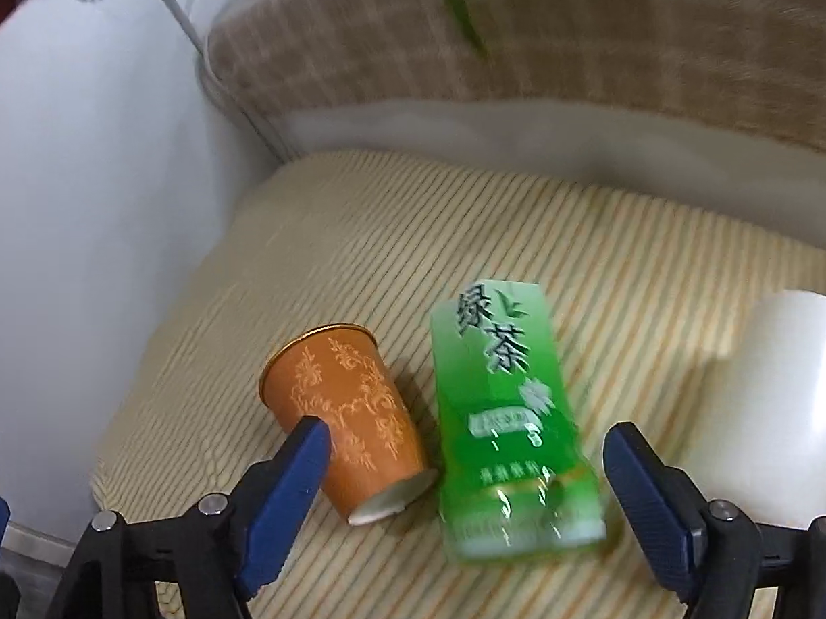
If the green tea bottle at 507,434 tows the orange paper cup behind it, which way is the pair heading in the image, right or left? Right
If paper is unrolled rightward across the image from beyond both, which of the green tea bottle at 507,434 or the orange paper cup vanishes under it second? The green tea bottle
